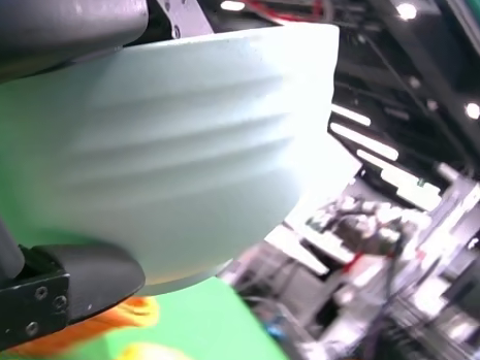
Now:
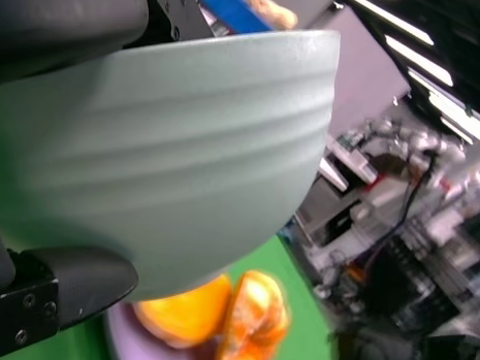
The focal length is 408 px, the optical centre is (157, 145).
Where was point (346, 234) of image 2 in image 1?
[336, 322]
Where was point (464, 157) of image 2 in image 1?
[429, 221]
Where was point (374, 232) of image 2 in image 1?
[363, 315]
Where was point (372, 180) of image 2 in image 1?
[348, 260]
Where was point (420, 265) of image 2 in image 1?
[418, 345]
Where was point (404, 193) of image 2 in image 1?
[382, 269]
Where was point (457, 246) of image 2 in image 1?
[448, 316]
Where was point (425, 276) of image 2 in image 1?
[426, 357]
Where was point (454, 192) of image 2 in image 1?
[430, 259]
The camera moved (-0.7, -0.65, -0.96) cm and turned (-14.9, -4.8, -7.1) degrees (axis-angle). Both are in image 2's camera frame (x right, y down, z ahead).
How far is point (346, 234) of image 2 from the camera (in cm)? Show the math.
In image 1: (336, 322)
Lens distortion: small
Without the rotation = (336, 322) rotated by (14.9, 4.8, 7.1) degrees = (346, 232)
Parallax in y = 232 - 234 = -2 px, too small to triangulate
Estimated depth ≈ 265.9 cm
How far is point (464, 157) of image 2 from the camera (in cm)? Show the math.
In image 1: (429, 221)
Lens distortion: too large to triangulate
Estimated depth ≈ 229.9 cm
